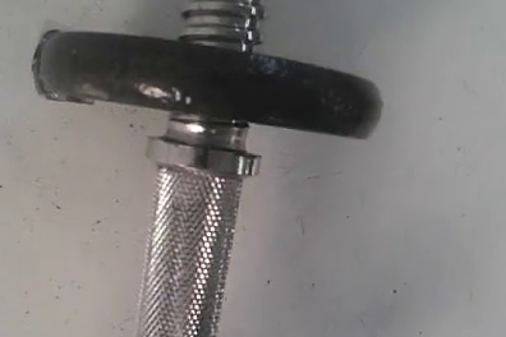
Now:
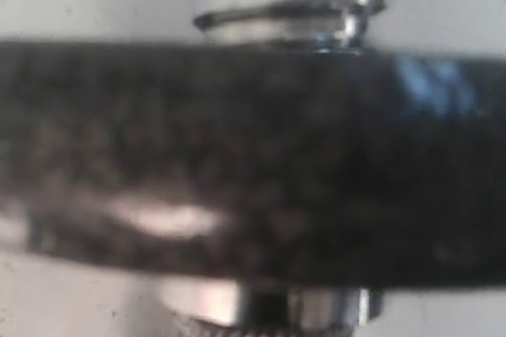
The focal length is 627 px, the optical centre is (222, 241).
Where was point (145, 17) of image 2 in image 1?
[154, 35]
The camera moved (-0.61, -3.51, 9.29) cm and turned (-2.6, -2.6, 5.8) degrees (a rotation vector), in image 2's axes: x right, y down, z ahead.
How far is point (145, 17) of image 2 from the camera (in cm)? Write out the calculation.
In image 1: (154, 35)
Lens distortion: small
With the camera's turn undone = (154, 35) rotated by (2.6, 2.6, -5.8) degrees = (160, 11)
Parallax in x = 160 − 145 = 15 px
Pixels from centre = 160 − 222 = -62 px
Depth = (focal length × move right − pixels from centre × move ahead) / parallax = (627 × (-0.61) − (-62) × 9.29) / 15 = (-382.47 − (-575.98)) / 15 = 193.51 / 15 = 12.9 cm
